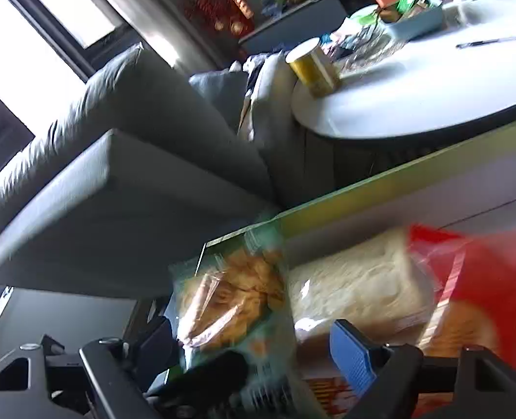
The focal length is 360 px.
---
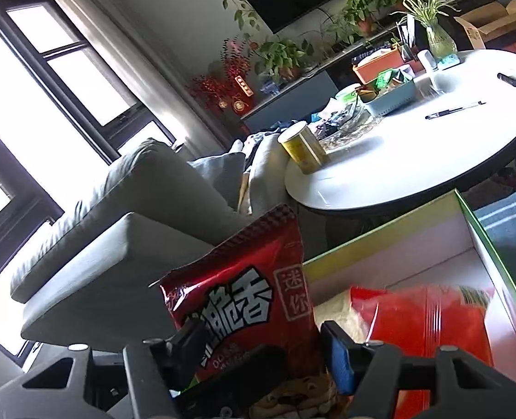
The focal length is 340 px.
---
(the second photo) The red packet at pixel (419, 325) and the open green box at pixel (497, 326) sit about 9.1 centimeters from each other.
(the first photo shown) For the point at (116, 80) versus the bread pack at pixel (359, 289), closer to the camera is the bread pack at pixel (359, 289).
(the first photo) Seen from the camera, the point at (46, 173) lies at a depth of 51.3 centimeters.
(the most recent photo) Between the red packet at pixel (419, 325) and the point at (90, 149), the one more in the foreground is the red packet at pixel (419, 325).
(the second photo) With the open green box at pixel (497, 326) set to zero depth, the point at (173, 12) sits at 196.4 centimeters.
